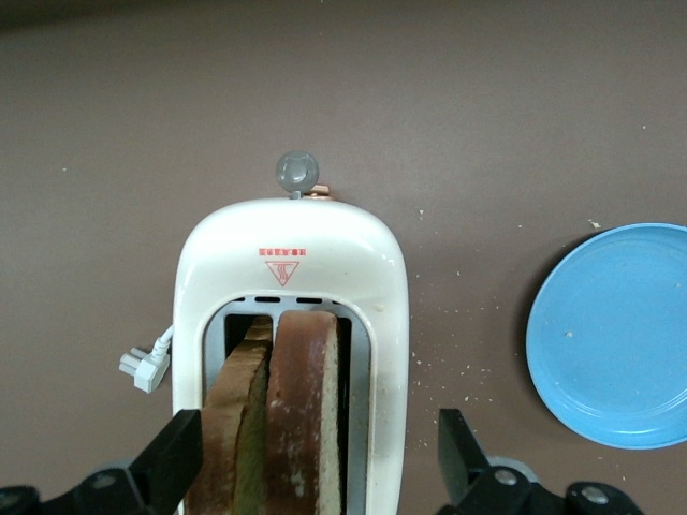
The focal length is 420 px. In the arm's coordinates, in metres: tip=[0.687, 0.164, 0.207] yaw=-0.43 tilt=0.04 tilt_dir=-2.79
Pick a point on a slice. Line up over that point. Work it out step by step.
Slice: at (302, 469)
Spot straight below the gripper: (321, 419)
Offset right in the picture: about -0.003 m
Offset up in the picture: about -0.001 m
Picture right, in the arm's axes = (cos(yaw), sin(yaw)) = (cos(-0.43), sin(-0.43)) = (0.909, -0.417)
Picture up, in the arm's axes = (-sin(yaw), cos(yaw)) = (0.417, 0.909)
Move = offset right * picture right + offset up * picture up = -0.003 * (0.909, -0.417) + (-0.001) * (0.417, 0.909) = (-0.003, 0.000) m
New position = tip + move = (0.687, 0.164) + (-0.003, 0.000) = (0.684, 0.164) m
Distance to move = sqrt((-0.003)^2 + 0.000^2) = 0.003 m
Lined up to begin with (within 0.02 m)? 0.003 < 0.02, so yes
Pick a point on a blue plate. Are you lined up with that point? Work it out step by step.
Blue plate: at (607, 326)
Spot straight below the gripper: (321, 419)
Offset right in the picture: about 0.235 m
Offset up in the picture: about -0.025 m (measured in the arm's xy plane; from this camera angle, the point appears above the landing spot)
Picture right, in the arm's axes = (cos(yaw), sin(yaw)) = (cos(-0.43), sin(-0.43)) = (0.909, -0.417)
Picture up, in the arm's axes = (-sin(yaw), cos(yaw)) = (0.417, 0.909)
Move = offset right * picture right + offset up * picture up = 0.235 * (0.909, -0.417) + (-0.025) * (0.417, 0.909) = (0.203, -0.121) m
New position = tip + move = (0.687, 0.164) + (0.203, -0.121) = (0.890, 0.043) m
Distance to move = sqrt(0.203^2 + (-0.121)^2) = 0.236 m
Lined up (within 0.02 m)? 0.236 >= 0.02, so no
